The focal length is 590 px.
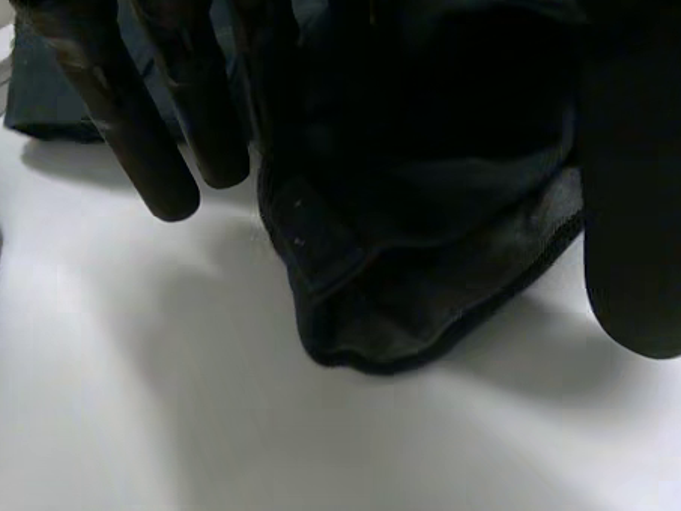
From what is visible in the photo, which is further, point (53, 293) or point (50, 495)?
point (53, 293)

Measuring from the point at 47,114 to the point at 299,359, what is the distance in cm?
18.1

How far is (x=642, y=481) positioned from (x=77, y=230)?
20.1 centimetres

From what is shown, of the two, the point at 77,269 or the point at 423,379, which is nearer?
the point at 423,379

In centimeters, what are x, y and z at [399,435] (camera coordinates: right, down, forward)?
(1.3, 3.9, 12.5)

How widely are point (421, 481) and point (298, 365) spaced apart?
43 millimetres

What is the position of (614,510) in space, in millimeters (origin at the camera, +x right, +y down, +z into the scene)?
(51, 48, 104)

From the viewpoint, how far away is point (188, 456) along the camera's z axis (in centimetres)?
13.6

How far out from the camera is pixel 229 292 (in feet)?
0.564

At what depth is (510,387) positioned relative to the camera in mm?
126

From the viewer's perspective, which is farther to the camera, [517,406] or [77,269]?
[77,269]

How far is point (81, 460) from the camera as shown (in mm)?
145

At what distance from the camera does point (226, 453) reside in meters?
0.134

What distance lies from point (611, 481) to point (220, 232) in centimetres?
13.5

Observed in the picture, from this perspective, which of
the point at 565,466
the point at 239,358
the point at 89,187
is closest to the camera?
the point at 565,466

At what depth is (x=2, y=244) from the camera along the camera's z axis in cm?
23.3

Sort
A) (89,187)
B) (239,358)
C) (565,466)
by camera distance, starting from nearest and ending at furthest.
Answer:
(565,466) → (239,358) → (89,187)

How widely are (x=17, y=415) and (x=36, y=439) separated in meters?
0.013

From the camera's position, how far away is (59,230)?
228mm

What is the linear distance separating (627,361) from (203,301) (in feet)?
0.374

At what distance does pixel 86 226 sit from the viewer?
0.738ft

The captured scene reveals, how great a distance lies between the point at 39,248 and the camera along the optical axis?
0.733ft

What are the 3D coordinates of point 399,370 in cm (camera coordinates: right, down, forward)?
(1.4, 2.7, 13.5)
